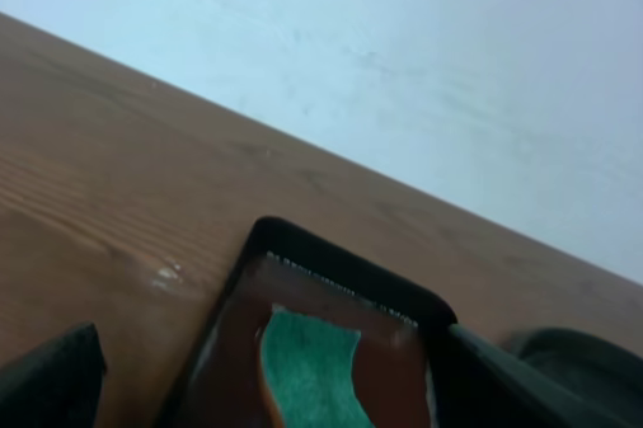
* **Hand cam up/down from the gripper axis for the green sponge seen at [308, 346]:** down
* **the green sponge seen at [308, 346] offset from the jaw tips along pointing direction (inches):** 5
* **hand lateral shift for the green sponge seen at [308, 346] (inches; positive means right):** +1
